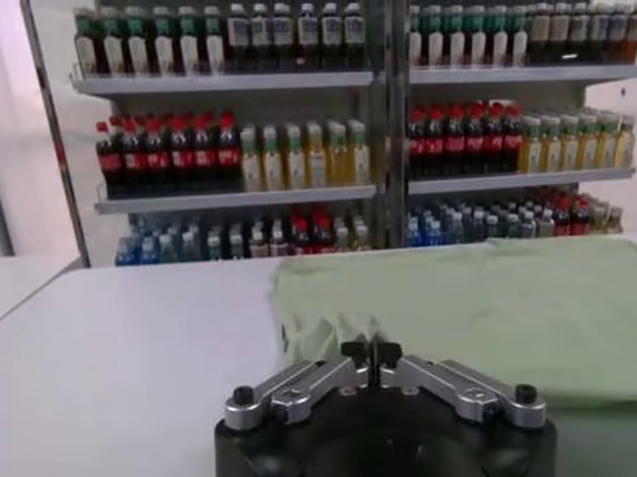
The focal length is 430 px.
Query: In this picture, how far from the camera is the spot at (x=35, y=279) in metres? Return JSON.
Result: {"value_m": 0.60}
Query: Estimate the camera's range to the spot at (x=222, y=200). Answer in metres. Return JSON.
Result: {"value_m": 1.38}
Query: how far the spot at (x=35, y=279) from the spot at (x=449, y=341)
Answer in metres. Return JSON.
Result: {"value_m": 0.55}
Query: Of the spot at (x=456, y=202) and the spot at (x=122, y=261), which sits deeper in the scene? Return JSON.
Result: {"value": "spot at (x=456, y=202)"}
Query: Which has more distance from the camera: the spot at (x=387, y=198) or the spot at (x=449, y=341)? Return JSON.
Result: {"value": "spot at (x=387, y=198)"}
Query: What distance separates the spot at (x=328, y=21) from the spot at (x=387, y=198) in metres? Return JSON.
Result: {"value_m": 0.58}
Query: is the spot at (x=328, y=21) closer than 1.7 m to the camera
Return JSON.
Result: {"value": true}
